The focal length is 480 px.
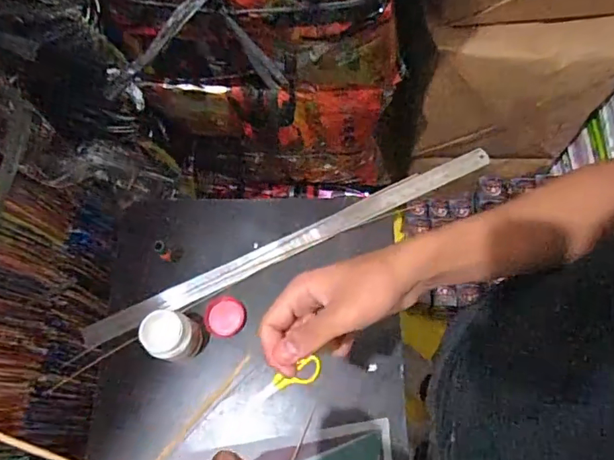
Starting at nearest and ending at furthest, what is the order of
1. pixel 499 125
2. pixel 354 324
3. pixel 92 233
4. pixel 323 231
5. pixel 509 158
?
pixel 354 324
pixel 323 231
pixel 92 233
pixel 499 125
pixel 509 158

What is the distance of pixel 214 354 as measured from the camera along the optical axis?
0.662m

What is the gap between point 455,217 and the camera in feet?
4.372

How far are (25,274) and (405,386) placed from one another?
1.718 ft

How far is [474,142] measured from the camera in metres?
1.076

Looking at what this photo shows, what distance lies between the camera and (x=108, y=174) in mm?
800

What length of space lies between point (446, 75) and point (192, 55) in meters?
0.483

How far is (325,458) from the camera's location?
0.597m

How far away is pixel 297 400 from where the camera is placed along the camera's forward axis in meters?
0.622

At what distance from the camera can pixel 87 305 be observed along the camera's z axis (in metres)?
0.796

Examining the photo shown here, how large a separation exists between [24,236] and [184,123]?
323 mm

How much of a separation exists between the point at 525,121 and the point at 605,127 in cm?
16.2

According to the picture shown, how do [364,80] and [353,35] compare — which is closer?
[353,35]

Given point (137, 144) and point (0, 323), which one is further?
point (137, 144)

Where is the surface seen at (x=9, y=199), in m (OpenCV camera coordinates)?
(-0.375, -0.038, 0.638)

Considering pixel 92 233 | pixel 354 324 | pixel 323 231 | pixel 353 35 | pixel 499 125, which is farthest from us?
pixel 499 125

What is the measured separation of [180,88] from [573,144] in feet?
2.923

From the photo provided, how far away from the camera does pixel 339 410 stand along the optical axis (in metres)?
0.613

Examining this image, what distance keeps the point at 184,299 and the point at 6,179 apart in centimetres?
26.8

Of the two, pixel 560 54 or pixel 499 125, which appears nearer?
pixel 560 54

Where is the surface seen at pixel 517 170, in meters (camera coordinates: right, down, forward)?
(0.532, -0.151, 1.193)

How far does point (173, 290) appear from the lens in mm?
678

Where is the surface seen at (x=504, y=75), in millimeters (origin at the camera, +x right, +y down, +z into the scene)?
(371, -291, 889)
